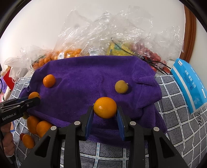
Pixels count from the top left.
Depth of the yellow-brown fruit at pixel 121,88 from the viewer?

Roughly 15.4 cm from the viewpoint.

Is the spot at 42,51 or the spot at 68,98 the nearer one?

The spot at 68,98, by the look of it.

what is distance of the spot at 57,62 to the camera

24.6 cm.

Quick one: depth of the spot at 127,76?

20.0 cm, roughly.

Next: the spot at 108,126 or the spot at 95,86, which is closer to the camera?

That's the spot at 108,126.

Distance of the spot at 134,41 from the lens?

19.8 cm, roughly.

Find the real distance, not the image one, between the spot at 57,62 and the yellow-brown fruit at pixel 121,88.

It's about 24.9 cm.

